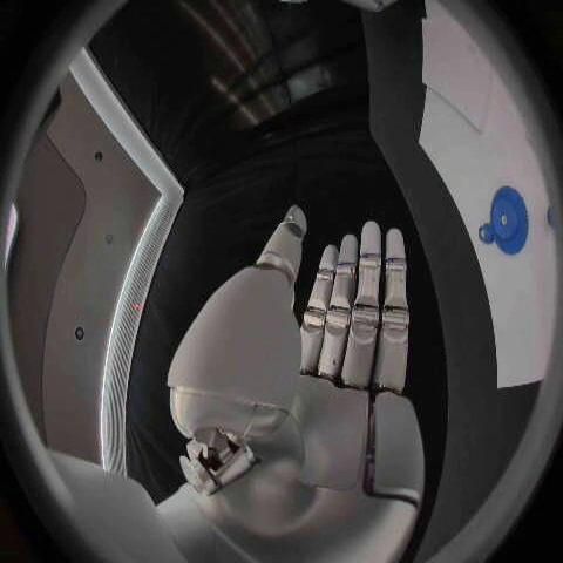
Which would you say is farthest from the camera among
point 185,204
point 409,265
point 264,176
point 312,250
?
point 185,204

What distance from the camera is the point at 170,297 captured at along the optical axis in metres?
1.020

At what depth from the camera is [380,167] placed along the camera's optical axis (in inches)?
28.38

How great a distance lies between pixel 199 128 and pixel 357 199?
145.6 cm

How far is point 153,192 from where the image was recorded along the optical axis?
4.103ft

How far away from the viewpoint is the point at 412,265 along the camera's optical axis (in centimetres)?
51.8

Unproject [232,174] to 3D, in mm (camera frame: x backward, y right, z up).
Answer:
(-1231, -441, 758)

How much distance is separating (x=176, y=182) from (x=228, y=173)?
776 millimetres

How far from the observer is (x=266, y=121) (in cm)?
107.1

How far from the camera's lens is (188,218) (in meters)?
1.293

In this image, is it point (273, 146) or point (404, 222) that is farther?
point (273, 146)

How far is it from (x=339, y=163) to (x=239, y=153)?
0.934 metres

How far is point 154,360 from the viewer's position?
89.8cm

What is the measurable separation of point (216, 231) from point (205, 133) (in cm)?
87.5

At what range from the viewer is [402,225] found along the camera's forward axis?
1.907 ft

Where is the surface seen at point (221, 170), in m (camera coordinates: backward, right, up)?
(-1.353, -0.612, 0.881)

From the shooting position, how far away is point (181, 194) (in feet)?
5.032

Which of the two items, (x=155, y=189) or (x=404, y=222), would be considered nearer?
(x=404, y=222)

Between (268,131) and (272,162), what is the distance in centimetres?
32.9

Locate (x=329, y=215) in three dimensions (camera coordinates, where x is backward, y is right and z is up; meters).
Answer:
(-0.745, 0.225, 0.268)

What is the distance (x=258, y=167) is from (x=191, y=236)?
27.35 inches

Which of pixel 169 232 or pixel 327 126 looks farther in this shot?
pixel 169 232

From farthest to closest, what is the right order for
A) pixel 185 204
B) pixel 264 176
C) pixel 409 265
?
1. pixel 185 204
2. pixel 264 176
3. pixel 409 265
